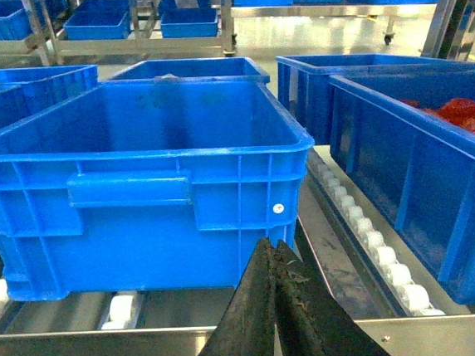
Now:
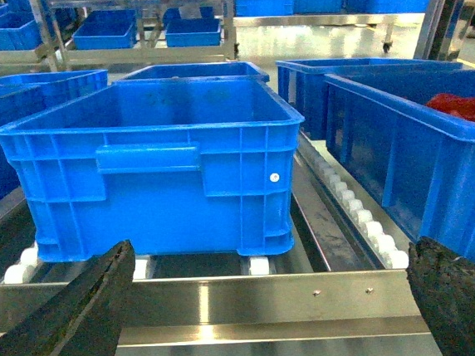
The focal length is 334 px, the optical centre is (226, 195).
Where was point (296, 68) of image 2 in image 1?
[297, 66]
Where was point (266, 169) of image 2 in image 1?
[269, 200]
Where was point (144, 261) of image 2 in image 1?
[130, 297]
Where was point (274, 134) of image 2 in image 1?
[279, 160]
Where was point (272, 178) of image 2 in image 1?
[276, 210]
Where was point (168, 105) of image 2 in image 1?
[160, 108]
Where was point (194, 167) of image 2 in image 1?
[184, 200]
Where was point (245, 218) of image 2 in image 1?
[244, 254]
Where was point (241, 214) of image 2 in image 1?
[239, 250]
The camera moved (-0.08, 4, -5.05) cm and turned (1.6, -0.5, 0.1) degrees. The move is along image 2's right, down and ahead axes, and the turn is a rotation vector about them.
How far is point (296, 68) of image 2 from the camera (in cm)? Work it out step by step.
Same point in image 1: (297, 66)
Lens distortion: small
Without the rotation = (297, 66) rotated by (-1.6, 0.5, -0.1) degrees = (299, 76)
Disparity in y = 76 - 68 = 8 px, too small to triangulate
Estimated depth ≈ 85.4 cm
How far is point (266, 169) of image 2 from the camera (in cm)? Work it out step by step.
Same point in image 1: (269, 200)
Lens distortion: small
Without the rotation = (269, 200) rotated by (-1.6, 0.5, -0.1) degrees = (272, 209)
Disparity in y = 209 - 169 = 40 px
Pixels from centre = 209 - 195 = 14 px
Depth = (focal length * move down - pixels from centre * move ahead) / disparity = (334 * 4 - 14 * (-5.05)) / 40 = (1336 - (-70.7)) / 40 = 1406.7 / 40 = 35.2 cm
